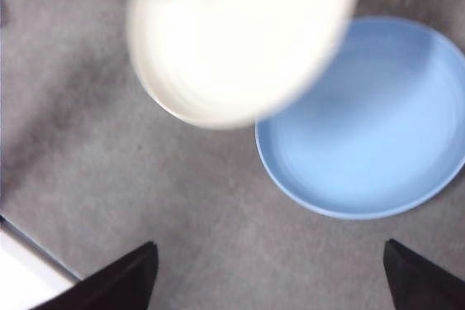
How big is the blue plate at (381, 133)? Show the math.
Physical size ≈ 19.4 cm
Edge pixels: (304, 206), (453, 44)
Apparent size = √((453 - 304)² + (206 - 44)²) = 220 px
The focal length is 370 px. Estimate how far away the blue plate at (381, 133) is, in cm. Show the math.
Depth = focal length · physical size / apparent size = 370 · 19.4 / 220 = 32.6 cm
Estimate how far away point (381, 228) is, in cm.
32.1
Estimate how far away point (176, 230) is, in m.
0.384
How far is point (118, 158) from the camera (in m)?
0.442
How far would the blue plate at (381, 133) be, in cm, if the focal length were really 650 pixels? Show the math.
Depth = focal length · physical size / apparent size = 650 · 19.4 / 220 = 57.3 cm
